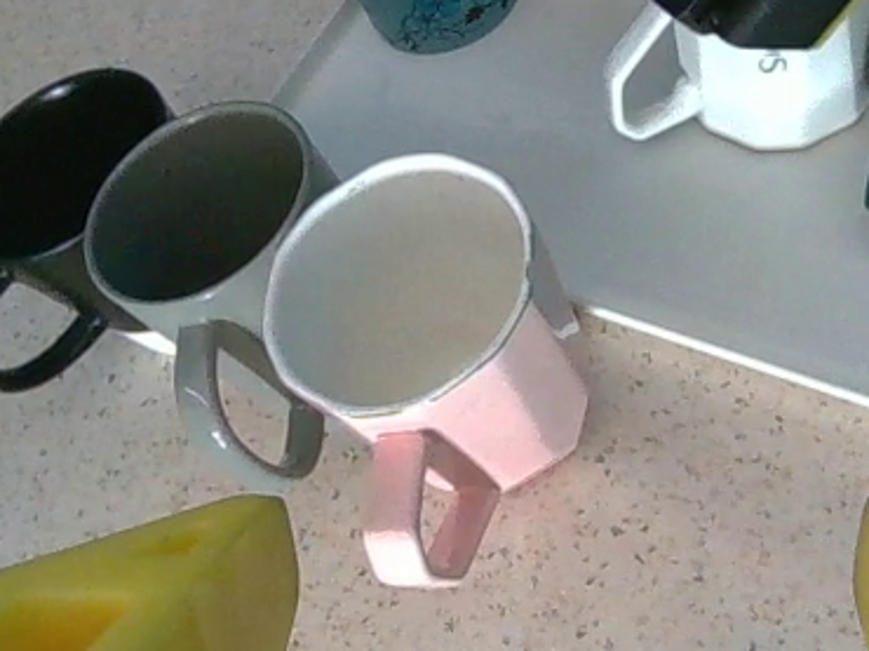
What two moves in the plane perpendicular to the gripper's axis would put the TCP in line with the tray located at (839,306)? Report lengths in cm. right by 10.1, down by 11.4
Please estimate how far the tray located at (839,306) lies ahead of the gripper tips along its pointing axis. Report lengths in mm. 220
